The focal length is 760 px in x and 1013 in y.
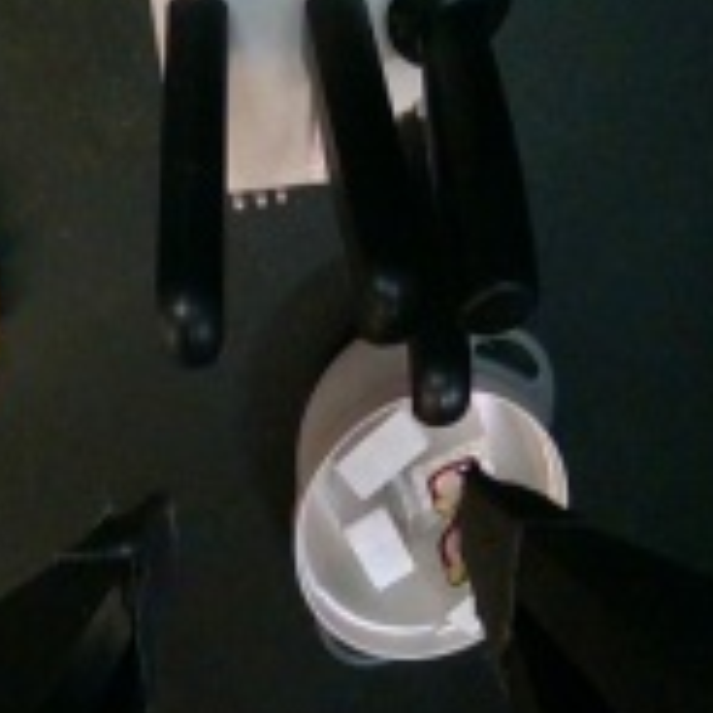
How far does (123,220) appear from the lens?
310 mm

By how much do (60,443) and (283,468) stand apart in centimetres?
10.7

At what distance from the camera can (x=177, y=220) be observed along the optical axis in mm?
143

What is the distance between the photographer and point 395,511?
0.354m

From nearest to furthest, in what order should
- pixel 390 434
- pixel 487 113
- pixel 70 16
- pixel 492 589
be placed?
1. pixel 492 589
2. pixel 487 113
3. pixel 70 16
4. pixel 390 434

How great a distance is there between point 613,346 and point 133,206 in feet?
0.732

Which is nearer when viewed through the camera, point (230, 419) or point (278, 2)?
point (278, 2)

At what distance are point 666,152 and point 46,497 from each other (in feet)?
0.998

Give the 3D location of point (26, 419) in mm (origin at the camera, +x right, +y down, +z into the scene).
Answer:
(-154, 22, 341)

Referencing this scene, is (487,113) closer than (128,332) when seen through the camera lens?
Yes

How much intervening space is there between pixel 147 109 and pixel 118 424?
114 millimetres

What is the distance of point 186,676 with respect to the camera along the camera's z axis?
0.421 m

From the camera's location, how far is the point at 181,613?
1.319ft

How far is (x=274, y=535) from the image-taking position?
1.273 ft

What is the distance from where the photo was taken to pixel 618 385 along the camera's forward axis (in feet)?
1.241

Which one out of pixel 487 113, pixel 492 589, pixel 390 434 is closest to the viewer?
pixel 492 589

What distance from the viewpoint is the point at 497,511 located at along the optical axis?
12.7 centimetres

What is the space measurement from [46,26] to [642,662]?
267mm

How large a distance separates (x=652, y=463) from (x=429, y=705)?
16.8 cm

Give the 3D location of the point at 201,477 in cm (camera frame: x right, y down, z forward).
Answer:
(-7.7, 4.5, 36.7)

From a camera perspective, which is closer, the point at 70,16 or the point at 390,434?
the point at 70,16

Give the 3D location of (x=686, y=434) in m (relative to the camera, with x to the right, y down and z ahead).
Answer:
(0.164, 0.030, 0.397)

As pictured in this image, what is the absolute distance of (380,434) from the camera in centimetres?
32.7
